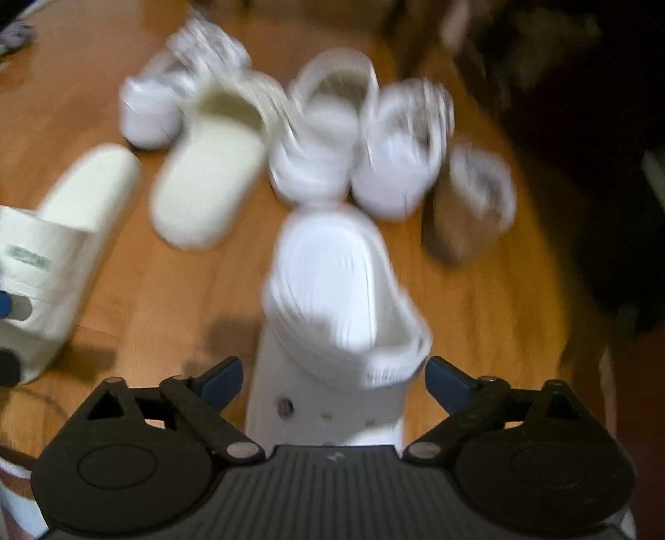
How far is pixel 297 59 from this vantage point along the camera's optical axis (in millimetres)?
492

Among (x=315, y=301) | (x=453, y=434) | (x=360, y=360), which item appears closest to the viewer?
(x=453, y=434)

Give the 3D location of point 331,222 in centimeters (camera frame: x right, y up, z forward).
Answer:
(-0.1, 5.1, 25.6)

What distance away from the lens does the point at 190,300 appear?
0.847 feet

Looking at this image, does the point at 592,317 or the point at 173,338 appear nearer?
the point at 173,338

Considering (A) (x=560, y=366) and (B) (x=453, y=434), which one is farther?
(A) (x=560, y=366)

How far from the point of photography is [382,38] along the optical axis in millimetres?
683

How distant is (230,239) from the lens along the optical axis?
294 millimetres

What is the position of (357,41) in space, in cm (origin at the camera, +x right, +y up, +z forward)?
(6.4, 63.1, 62.0)

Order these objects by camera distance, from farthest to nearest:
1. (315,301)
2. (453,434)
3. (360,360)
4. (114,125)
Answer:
(114,125)
(315,301)
(360,360)
(453,434)

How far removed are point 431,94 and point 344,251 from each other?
24.7cm

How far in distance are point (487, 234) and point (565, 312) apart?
25.2cm

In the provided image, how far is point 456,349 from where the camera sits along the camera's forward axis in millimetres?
310

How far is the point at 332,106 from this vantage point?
1.055ft

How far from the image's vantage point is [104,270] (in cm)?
24.1

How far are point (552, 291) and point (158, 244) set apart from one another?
542 mm

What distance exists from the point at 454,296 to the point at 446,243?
2.57 inches

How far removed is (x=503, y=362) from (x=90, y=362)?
43.3 centimetres

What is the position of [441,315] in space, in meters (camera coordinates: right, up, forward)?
(0.119, -0.035, 0.324)

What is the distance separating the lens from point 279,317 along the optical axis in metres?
0.179

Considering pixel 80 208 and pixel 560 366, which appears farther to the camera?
pixel 560 366

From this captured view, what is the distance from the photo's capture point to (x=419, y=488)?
0.046m

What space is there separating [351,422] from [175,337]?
0.546 ft
